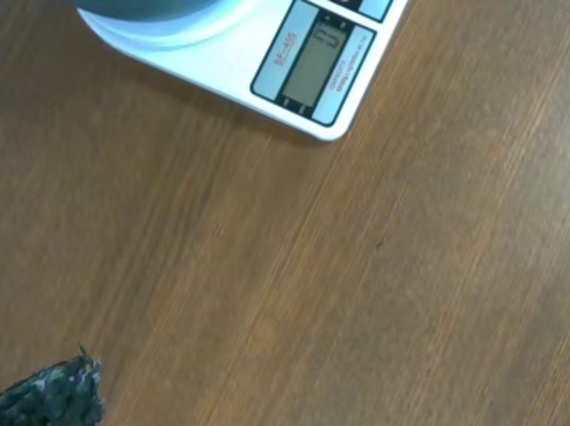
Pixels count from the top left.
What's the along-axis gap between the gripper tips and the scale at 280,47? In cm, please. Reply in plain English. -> Moving straight along its axis, the tool tip reaches the level of the scale at 280,47 after 26.7 cm.
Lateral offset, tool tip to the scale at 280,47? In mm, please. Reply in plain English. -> Measured left/right from the fingertips, the scale at 280,47 sits 47 mm to the left.
